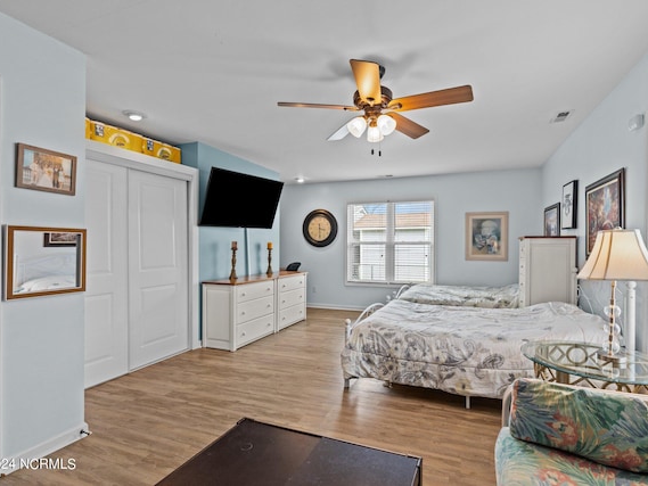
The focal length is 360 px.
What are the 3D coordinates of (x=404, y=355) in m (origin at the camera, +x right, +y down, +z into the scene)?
(0.66, 0.92, 2.87)

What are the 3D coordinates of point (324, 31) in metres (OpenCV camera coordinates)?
(0.00, -1.18, 1.99)

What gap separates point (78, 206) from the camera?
93.7 inches

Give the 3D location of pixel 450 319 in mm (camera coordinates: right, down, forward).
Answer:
(1161, 699, 3219)

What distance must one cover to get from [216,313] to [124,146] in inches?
81.0

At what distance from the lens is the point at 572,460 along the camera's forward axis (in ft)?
4.27

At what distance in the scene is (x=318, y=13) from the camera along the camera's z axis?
1844mm

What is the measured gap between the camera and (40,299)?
215 centimetres

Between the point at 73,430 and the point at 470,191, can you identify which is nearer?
the point at 73,430

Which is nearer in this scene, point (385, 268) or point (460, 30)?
point (460, 30)

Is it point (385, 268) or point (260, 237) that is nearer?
point (260, 237)

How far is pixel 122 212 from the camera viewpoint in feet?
11.7

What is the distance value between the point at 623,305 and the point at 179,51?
11.4 ft

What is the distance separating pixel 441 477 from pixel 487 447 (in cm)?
48

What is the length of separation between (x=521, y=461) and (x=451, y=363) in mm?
1432

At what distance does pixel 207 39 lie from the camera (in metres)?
2.12

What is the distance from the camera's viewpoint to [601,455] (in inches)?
50.2

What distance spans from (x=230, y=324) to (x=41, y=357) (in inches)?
85.2

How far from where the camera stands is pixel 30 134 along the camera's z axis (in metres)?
2.10

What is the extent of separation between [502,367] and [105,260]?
3544mm

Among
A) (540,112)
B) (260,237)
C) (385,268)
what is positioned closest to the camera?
(540,112)

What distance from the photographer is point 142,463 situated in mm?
2113

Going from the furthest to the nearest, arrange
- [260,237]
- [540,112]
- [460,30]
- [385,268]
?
[385,268] > [260,237] > [540,112] > [460,30]
